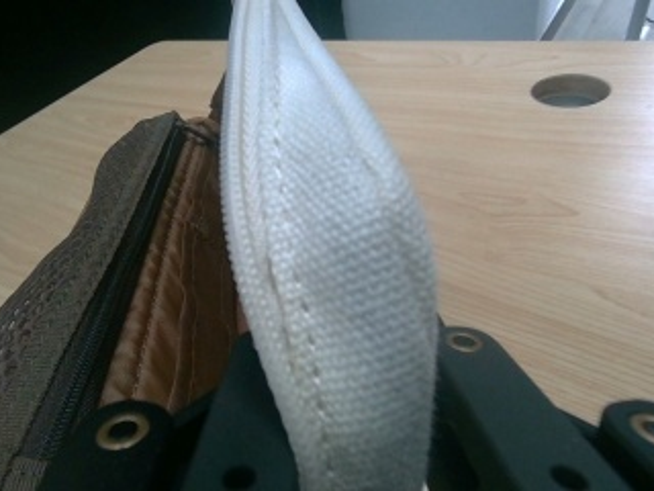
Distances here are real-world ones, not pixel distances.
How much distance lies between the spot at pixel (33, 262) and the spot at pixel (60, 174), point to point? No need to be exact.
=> 12 cm
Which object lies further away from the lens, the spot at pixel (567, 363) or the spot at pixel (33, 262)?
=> The spot at pixel (33, 262)
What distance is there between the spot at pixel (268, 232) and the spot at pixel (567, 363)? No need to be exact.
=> 16 cm
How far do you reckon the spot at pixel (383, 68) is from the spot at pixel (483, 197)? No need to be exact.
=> 21 cm
